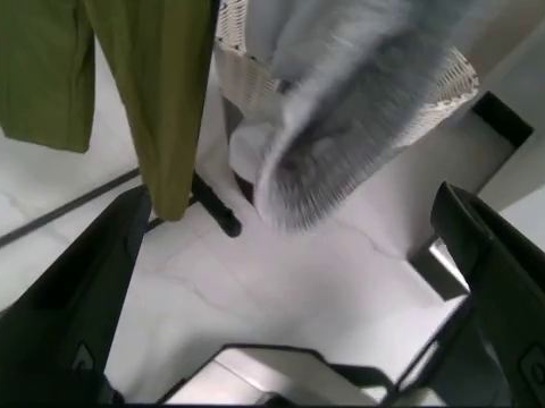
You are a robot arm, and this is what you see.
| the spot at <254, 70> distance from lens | 60 centimetres |
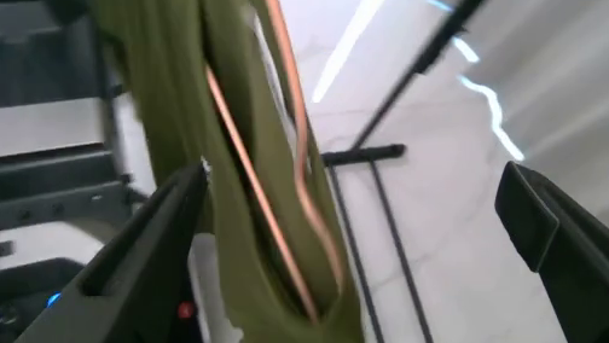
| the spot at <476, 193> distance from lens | 132 centimetres |
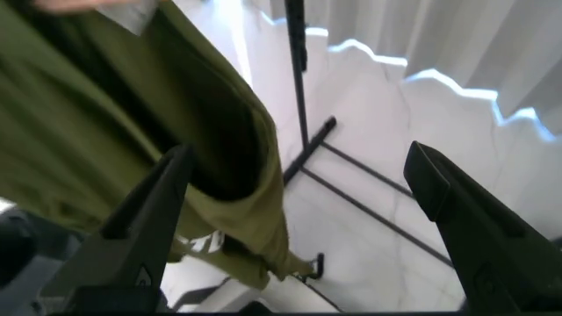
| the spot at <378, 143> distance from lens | 117 centimetres |
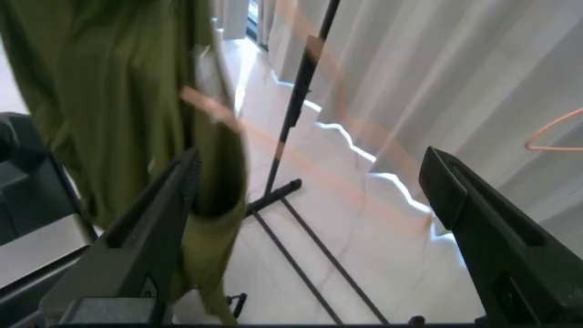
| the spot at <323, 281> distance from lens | 111 centimetres |
